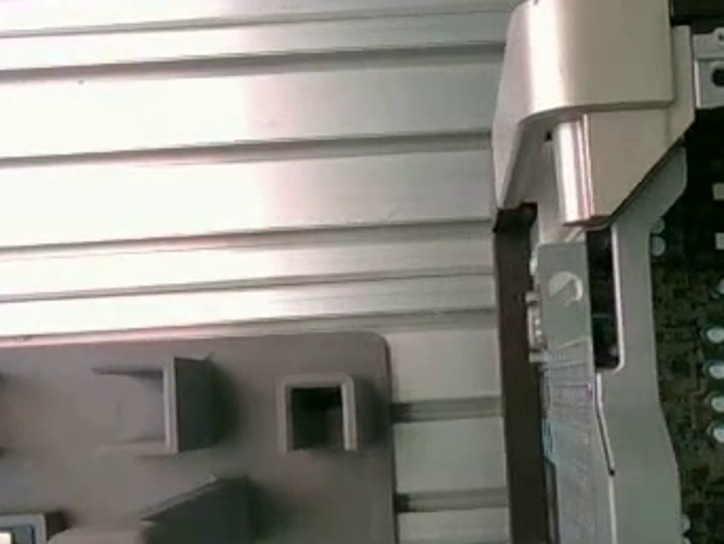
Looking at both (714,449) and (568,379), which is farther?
(714,449)

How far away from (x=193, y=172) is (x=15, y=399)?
0.12 m

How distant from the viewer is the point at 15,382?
0.38 meters

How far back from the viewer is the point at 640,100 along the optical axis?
7.96 inches

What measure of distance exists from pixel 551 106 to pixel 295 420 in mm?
178

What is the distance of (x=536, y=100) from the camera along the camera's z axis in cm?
21.0

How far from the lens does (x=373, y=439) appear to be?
361mm

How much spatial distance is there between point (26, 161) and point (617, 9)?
0.940 ft

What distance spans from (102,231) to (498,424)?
19.5 cm

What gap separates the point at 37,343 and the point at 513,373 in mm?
211

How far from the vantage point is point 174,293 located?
1.262ft

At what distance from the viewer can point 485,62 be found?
381 mm

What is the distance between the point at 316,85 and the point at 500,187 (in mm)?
125

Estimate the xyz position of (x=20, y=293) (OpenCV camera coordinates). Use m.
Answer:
(-0.150, 0.010, 0.393)

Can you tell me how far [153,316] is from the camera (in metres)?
0.38

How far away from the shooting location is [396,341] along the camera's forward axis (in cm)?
37.1

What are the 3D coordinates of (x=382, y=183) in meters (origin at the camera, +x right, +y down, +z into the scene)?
(0.010, -0.039, 0.380)

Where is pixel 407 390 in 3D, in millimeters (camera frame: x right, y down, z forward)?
(20, 52, 367)

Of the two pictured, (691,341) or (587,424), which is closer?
(587,424)

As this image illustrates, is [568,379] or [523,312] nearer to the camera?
[568,379]

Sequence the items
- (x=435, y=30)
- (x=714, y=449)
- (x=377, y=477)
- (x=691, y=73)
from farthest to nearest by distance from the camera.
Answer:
(x=435, y=30) > (x=377, y=477) > (x=714, y=449) > (x=691, y=73)

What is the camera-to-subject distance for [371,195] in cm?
38.0

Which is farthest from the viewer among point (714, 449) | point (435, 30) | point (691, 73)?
point (435, 30)
